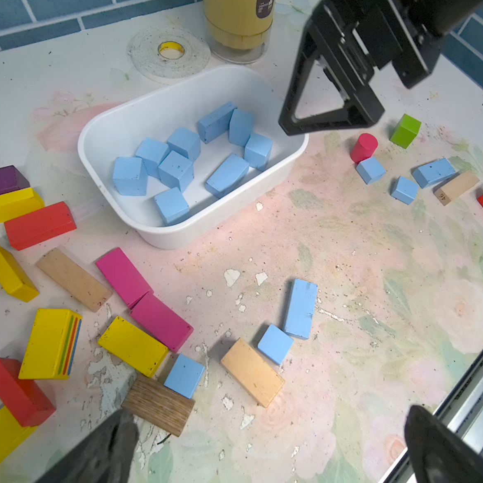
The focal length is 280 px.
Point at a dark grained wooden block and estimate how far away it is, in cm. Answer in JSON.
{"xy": [158, 404], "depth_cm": 25.2}
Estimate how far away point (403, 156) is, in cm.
45.1
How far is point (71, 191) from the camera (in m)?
0.335
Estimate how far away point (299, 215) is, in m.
0.371
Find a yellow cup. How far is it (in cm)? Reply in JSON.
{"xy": [237, 18], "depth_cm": 39.6}
